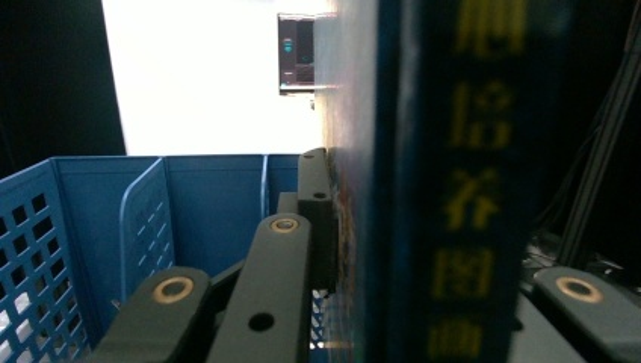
[INFO] the divider @ (142, 227) range from camera: 0.22 m
[INFO] pixel (133, 126) range from camera: 1.39 m
[INFO] pixel (304, 77) range from camera: 1.58 m
[INFO] pixel (284, 99) range from camera: 1.58 m
[INFO] pixel (254, 206) range from camera: 0.29 m
[INFO] pixel (216, 115) range from camera: 1.49 m
[INFO] closer to camera (pixel (597, 220) vs pixel (100, 206)): pixel (100, 206)
